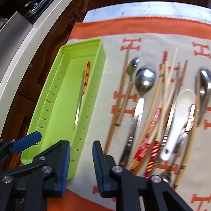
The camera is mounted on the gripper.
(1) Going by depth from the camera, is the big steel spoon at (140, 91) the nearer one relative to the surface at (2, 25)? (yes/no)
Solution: yes
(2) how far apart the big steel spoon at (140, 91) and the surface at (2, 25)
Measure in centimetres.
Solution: About 94.5 cm, straight-line.
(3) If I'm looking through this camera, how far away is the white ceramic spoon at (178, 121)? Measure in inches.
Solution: Depth: 7.3 in.
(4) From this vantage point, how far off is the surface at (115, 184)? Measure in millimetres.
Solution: Somewhere near 70 mm.
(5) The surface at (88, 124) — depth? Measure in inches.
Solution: The surface at (88, 124) sits about 9.6 in away.
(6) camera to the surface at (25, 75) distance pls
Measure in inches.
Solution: The camera is 12.8 in from the surface at (25, 75).
